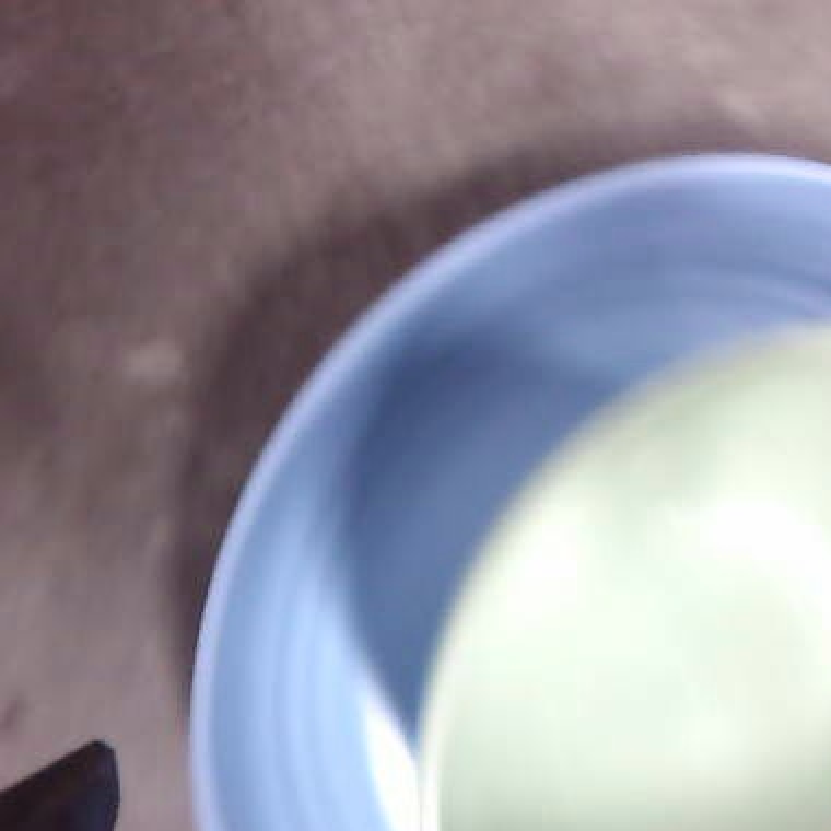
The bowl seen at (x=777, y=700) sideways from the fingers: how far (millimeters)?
right: 60
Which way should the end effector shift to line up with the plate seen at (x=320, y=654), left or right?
left
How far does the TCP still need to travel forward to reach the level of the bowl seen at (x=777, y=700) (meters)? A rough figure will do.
0.08
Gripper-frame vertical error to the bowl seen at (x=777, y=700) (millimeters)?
down: 38
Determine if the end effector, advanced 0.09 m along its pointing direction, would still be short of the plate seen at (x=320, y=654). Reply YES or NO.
NO
